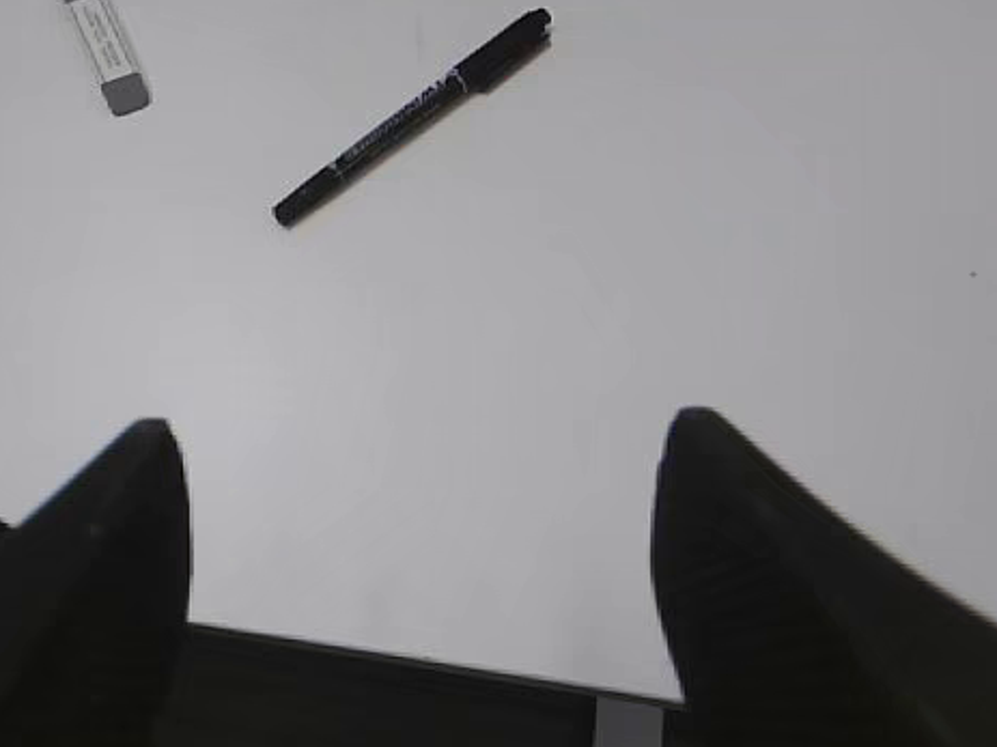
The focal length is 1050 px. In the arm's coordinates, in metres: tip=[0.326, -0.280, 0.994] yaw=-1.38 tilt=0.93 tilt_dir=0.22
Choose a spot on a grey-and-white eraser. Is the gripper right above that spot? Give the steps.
Grey-and-white eraser: pixel (102, 35)
Spot straight below the gripper: (444, 720)
Gap right in the picture: about -0.127 m
Gap up in the picture: about 0.245 m
Picture right, in the arm's axes = (cos(yaw), sin(yaw)) = (cos(-1.38), sin(-1.38)) = (0.190, -0.982)
Picture up, in the arm's axes = (-sin(yaw), cos(yaw)) = (0.982, 0.190)
Move = gap right * picture right + gap up * picture up = -0.127 * (0.190, -0.982) + 0.245 * (0.982, 0.190) = (0.216, 0.171) m
Goal = tip + move = (0.326, -0.280) + (0.216, 0.171) = (0.542, -0.109) m
Distance to move = sqrt(0.216^2 + 0.171^2) = 0.275 m
Lined up (within 0.02 m)? 0.275 >= 0.02, so no
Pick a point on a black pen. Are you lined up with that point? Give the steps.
Black pen: pixel (494, 59)
Spot straight below the gripper: (444, 720)
Gap right in the picture: about 0.024 m
Gap up in the picture: about 0.234 m
Picture right, in the arm's axes = (cos(yaw), sin(yaw)) = (cos(-1.38), sin(-1.38)) = (0.190, -0.982)
Picture up, in the arm's axes = (-sin(yaw), cos(yaw)) = (0.982, 0.190)
Move = gap right * picture right + gap up * picture up = 0.024 * (0.190, -0.982) + 0.234 * (0.982, 0.190) = (0.234, 0.021) m
Goal = tip + move = (0.326, -0.280) + (0.234, 0.021) = (0.560, -0.259) m
Distance to move = sqrt(0.234^2 + 0.021^2) = 0.235 m
Lined up (within 0.02 m)? 0.235 >= 0.02, so no
